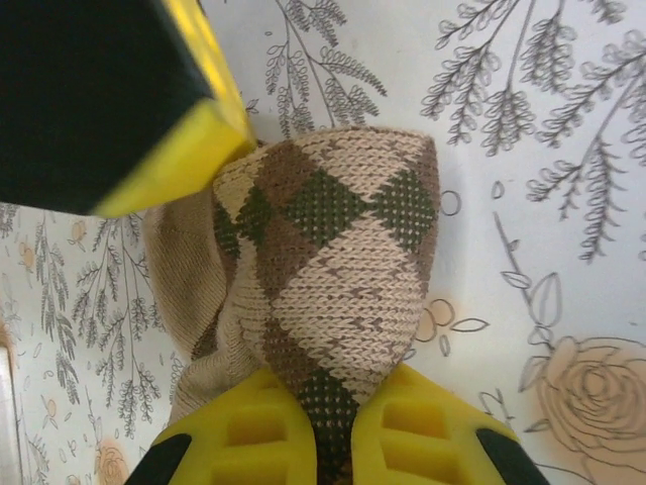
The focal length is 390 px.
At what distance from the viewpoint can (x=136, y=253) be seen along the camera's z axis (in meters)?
0.174

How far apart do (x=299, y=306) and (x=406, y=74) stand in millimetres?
73

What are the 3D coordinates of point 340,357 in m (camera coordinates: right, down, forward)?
(0.003, 0.020, 0.069)

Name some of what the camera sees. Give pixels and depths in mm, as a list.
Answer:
- brown-and-tan diamond-checked sock [338, 238]: 72 mm

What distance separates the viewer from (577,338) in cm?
8.4

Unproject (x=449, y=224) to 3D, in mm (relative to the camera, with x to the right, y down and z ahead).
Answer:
(31, -5, 100)

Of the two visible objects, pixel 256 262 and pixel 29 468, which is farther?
pixel 29 468

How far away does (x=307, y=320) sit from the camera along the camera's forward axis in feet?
0.233

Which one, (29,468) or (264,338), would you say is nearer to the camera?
(264,338)

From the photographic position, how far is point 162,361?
0.162m

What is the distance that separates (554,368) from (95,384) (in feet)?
0.651

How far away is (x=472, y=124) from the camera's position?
9.8 cm

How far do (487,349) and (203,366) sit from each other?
0.069m

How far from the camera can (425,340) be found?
10.2cm

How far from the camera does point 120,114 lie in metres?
0.064

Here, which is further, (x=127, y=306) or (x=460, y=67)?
(x=127, y=306)

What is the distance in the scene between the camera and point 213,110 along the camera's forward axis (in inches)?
2.71

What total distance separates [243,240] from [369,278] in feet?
0.089
